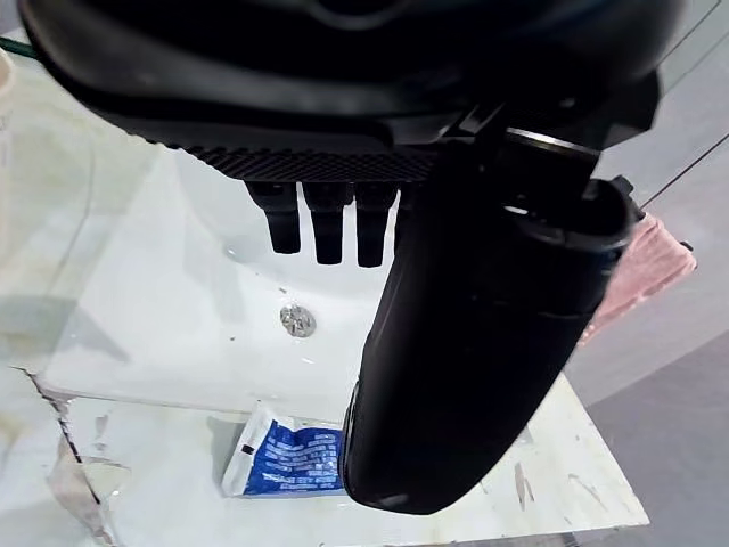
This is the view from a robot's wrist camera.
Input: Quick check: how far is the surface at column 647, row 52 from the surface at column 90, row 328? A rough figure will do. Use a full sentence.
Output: Going straight from the surface at column 647, row 52 to the surface at column 90, row 328 covers 0.30m.
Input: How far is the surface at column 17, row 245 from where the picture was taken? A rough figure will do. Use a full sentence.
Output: From the lens, the surface at column 17, row 245 is about 0.23m away.
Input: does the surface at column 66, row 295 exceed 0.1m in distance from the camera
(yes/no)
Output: Yes
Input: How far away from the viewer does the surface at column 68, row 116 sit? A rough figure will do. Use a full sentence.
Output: Measured from the camera, the surface at column 68, row 116 is 0.33m away.
